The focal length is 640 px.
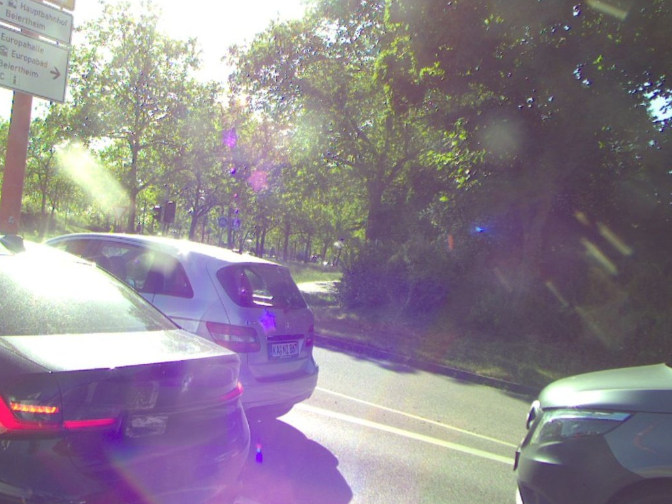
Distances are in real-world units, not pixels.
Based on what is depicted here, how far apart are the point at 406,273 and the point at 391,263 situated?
739 mm

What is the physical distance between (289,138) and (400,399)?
21881 mm

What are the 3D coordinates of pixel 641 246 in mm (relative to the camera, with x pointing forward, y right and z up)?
(15406, 6621, 114)

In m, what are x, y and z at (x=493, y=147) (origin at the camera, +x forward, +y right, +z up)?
(12.46, 2.84, 1.86)

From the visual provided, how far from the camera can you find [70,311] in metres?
2.83

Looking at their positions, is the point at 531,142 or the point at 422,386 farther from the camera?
the point at 531,142

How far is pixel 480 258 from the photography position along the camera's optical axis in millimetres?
17866

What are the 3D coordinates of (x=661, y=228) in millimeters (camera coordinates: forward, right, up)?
(15988, 7287, 498)

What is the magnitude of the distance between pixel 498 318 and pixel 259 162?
65.4ft

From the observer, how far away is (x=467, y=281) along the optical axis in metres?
16.3

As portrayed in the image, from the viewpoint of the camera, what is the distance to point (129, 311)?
10.4 feet

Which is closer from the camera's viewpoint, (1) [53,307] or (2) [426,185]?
(1) [53,307]

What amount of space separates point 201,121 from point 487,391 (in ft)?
83.8

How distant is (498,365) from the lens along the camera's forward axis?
12.4 meters

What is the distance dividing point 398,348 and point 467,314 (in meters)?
3.38

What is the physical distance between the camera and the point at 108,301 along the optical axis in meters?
3.21

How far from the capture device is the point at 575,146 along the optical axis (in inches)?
497

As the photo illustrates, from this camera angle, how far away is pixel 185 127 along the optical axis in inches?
1343

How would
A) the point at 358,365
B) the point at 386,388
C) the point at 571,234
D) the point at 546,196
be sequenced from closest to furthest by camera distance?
the point at 386,388 → the point at 358,365 → the point at 546,196 → the point at 571,234

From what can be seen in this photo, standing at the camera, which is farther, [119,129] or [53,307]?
[119,129]

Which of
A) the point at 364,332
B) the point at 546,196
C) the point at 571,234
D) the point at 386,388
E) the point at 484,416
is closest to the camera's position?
the point at 484,416

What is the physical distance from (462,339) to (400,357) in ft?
7.87

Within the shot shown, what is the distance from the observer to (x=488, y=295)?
15.9 meters
